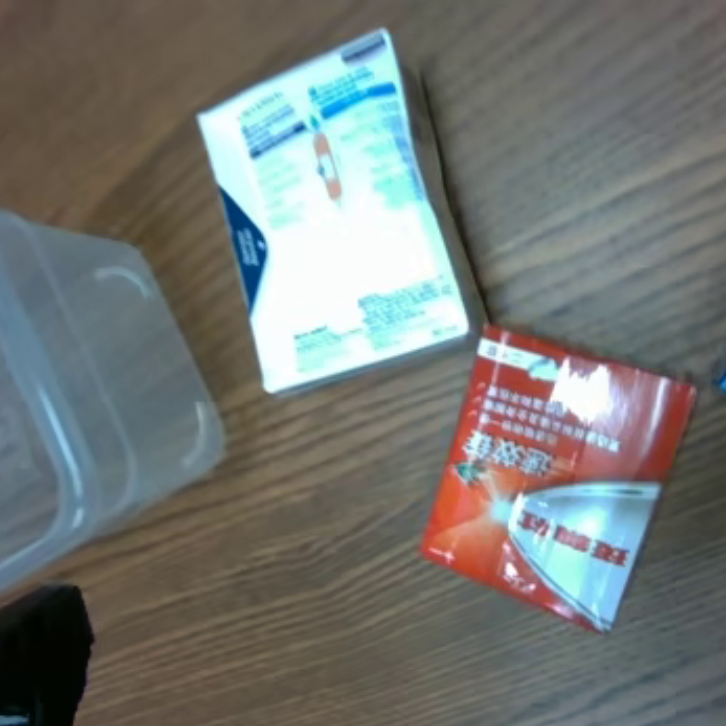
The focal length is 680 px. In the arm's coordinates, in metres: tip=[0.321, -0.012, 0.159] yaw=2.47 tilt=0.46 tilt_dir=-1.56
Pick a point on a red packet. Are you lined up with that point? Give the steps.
Red packet: at (572, 421)
Going straight down, the gripper lands at: (529, 450)
Gap right in the image ≈ 0.013 m
Gap up in the image ≈ 0.011 m
Image right, in the arm's axes = (cos(yaw), sin(yaw)) = (cos(2.47), sin(2.47)) = (-0.783, 0.622)
Image up, in the arm's axes = (-sin(yaw), cos(yaw)) = (-0.622, -0.783)
Move = gap right * image right + gap up * image up = 0.013 * (-0.783, 0.622) + 0.011 * (-0.622, -0.783) = (-0.017, -0.001) m
Goal = tip + move = (0.321, -0.012) + (-0.017, -0.001) = (0.304, -0.013) m
Length of the move = sqrt((-0.017)^2 + (-0.001)^2) = 0.017 m
Lined up (within 0.02 m)? 0.017 < 0.02, so yes
